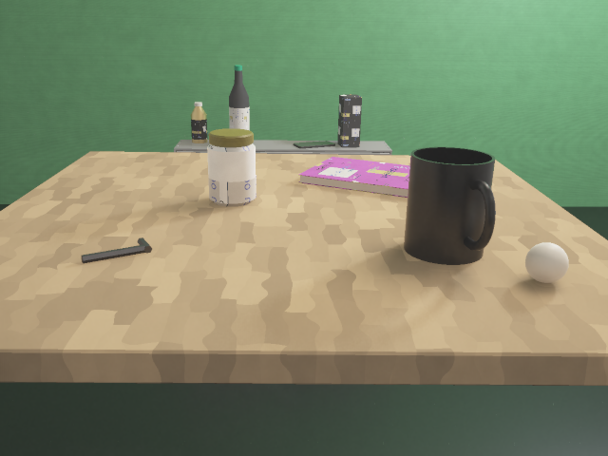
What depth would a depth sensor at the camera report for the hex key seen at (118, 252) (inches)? 24.8 in
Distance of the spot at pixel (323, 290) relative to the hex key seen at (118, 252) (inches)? 8.9 in
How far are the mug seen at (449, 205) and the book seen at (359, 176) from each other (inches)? 12.7 in
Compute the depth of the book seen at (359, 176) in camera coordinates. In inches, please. 36.2 in
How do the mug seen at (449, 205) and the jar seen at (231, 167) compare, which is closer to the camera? the mug
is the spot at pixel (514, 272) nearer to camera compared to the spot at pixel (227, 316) no
